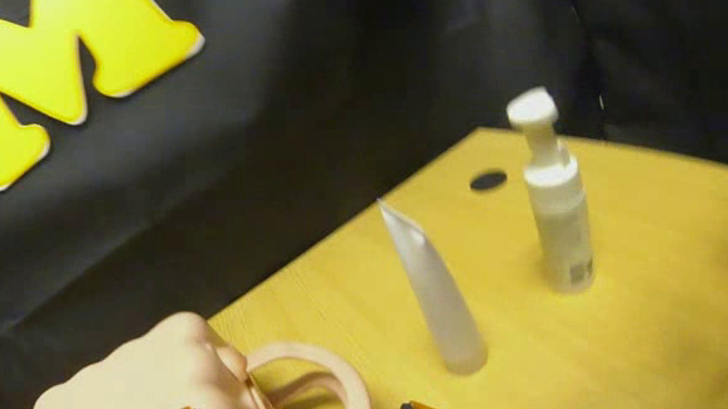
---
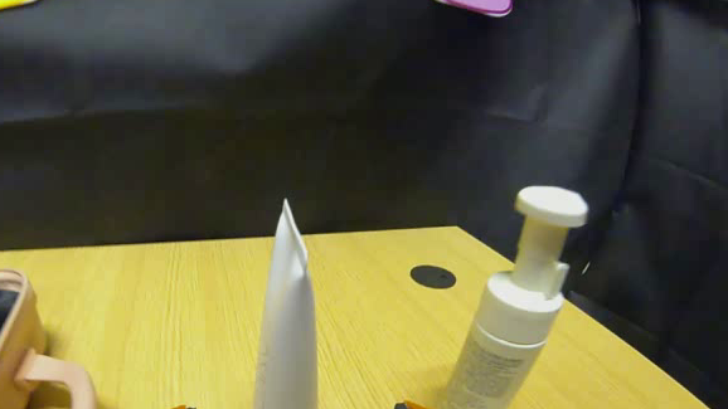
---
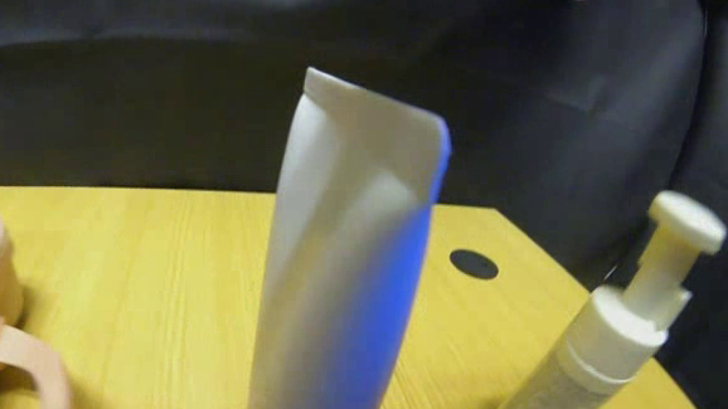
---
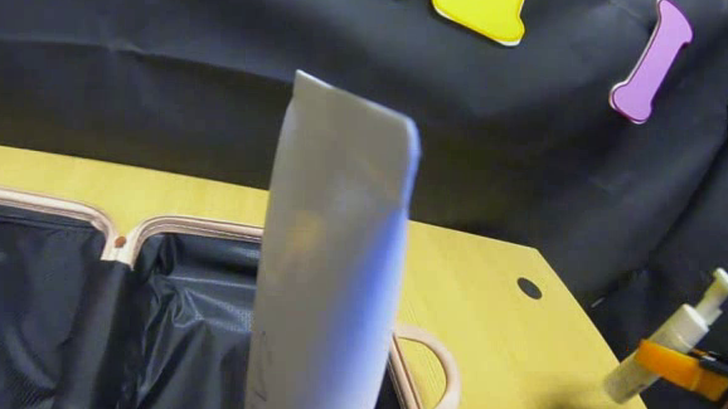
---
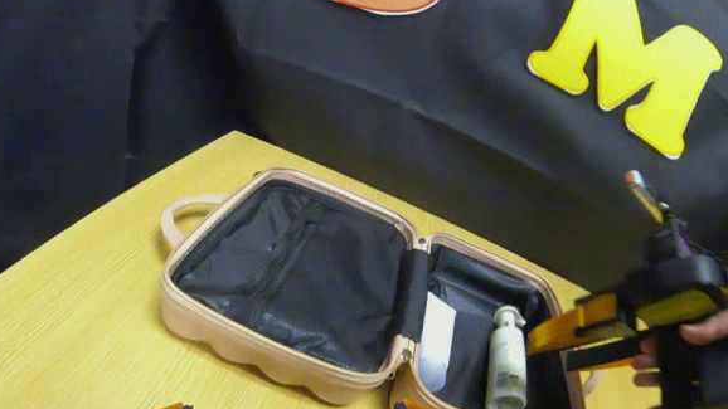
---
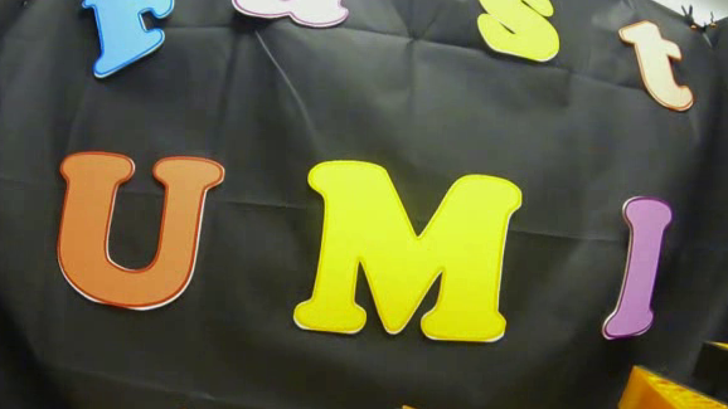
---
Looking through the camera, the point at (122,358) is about 0.508 metres away.
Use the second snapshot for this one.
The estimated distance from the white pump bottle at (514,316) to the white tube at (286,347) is 0.106 metres.
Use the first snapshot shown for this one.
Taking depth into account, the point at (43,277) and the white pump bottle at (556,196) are 0.607 metres apart.
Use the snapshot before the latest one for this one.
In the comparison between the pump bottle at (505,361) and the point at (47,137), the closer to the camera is the pump bottle at (505,361).
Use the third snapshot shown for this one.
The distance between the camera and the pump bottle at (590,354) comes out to 0.132 metres.
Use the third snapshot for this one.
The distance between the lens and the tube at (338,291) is 0.069 metres.
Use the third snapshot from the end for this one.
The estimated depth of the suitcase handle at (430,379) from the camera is 0.363 metres.
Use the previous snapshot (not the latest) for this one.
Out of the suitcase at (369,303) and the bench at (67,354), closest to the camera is the bench.
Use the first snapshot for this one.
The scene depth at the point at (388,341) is 0.320 metres.
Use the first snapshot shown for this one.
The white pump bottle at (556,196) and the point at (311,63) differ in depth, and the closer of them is the white pump bottle at (556,196).
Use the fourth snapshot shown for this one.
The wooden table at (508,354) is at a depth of 0.445 metres.
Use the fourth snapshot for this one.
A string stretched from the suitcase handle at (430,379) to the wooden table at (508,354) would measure 0.141 metres.
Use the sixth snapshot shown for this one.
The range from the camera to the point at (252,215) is 0.576 metres.
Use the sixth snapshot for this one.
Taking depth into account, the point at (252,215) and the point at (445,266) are 0.304 metres apart.
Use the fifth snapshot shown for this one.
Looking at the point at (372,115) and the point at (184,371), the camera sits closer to the point at (184,371).
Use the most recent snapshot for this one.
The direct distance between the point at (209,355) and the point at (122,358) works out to 0.153 metres.
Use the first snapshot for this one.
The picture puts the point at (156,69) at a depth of 0.441 metres.
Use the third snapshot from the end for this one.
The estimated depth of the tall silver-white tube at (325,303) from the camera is 0.071 metres.
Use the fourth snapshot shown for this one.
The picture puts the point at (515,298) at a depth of 0.572 metres.
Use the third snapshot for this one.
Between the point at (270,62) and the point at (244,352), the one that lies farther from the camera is the point at (270,62).
